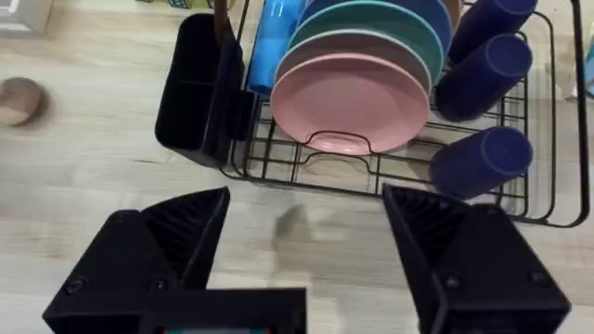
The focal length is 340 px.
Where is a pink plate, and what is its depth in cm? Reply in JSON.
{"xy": [349, 93], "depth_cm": 37.7}
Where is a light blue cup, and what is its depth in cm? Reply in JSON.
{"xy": [271, 27], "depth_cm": 41.3}
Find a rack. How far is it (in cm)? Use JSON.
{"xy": [275, 161], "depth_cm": 46.0}
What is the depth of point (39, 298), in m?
0.423
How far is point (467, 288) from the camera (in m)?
0.107
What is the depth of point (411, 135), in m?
0.402
